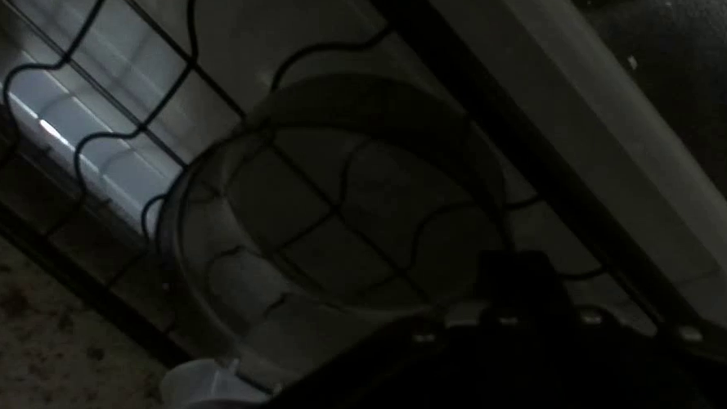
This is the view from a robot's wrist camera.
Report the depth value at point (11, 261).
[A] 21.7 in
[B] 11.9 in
B
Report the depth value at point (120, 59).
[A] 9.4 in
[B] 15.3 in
A
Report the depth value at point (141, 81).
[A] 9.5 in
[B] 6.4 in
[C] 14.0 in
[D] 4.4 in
A
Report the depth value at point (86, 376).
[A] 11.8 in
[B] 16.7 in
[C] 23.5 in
A
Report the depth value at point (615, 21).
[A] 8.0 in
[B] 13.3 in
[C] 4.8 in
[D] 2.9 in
A
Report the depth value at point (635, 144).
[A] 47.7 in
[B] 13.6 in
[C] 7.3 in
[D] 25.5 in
C
